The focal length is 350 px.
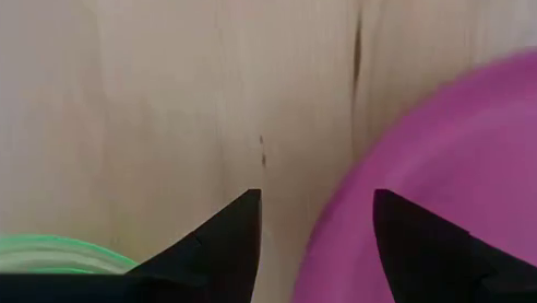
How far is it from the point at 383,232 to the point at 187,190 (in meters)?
0.08

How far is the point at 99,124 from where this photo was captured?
0.464 feet

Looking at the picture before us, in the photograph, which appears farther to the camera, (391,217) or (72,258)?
(72,258)

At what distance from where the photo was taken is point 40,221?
0.15m

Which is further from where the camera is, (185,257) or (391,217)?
(391,217)

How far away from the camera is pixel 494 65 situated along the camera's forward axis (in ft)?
0.43

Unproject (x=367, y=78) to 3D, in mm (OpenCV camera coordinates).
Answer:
(39, -29, 137)

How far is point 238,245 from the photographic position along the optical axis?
0.07 m

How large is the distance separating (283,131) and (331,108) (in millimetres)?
21

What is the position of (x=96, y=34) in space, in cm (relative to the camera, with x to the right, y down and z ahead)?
(-6.7, -4.5, 13.8)

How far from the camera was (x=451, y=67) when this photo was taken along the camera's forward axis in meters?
0.14

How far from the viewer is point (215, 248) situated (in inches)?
2.69

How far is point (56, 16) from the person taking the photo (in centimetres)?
13.7

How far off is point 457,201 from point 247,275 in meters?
0.10

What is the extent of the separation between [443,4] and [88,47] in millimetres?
139

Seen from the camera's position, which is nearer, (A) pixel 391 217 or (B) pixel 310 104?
(A) pixel 391 217

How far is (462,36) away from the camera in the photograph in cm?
13.4
